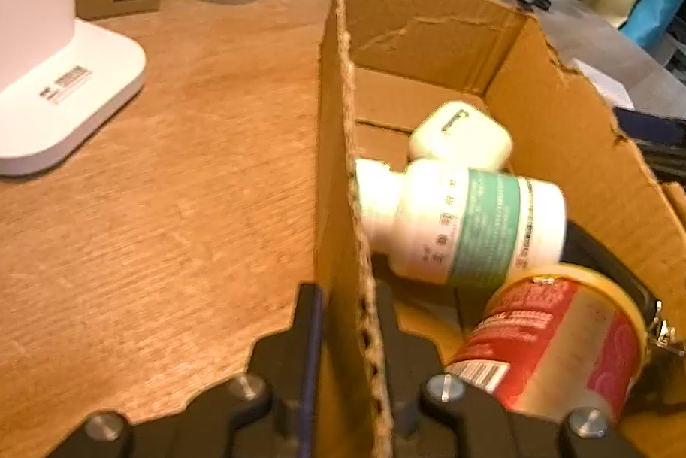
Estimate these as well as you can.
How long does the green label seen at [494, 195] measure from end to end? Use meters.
around 0.037m

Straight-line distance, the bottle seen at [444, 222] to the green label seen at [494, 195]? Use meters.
around 0.019m

